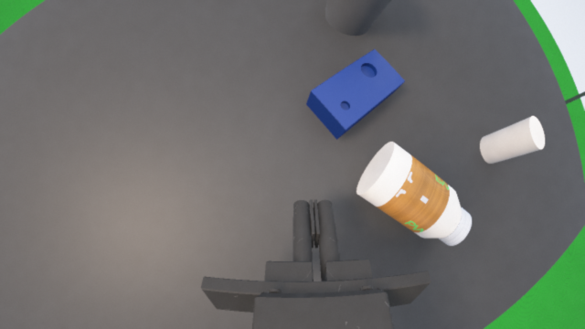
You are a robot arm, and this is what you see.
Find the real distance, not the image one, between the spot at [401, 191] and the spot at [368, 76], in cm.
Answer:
9.3 centimetres.
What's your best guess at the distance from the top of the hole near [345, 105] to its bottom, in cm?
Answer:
0.3 centimetres.
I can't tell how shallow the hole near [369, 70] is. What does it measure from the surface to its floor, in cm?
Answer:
0.5 centimetres.
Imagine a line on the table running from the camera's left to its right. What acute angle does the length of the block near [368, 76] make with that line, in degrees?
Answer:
40°.
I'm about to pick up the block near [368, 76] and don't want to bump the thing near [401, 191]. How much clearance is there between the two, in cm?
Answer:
2.6 centimetres.
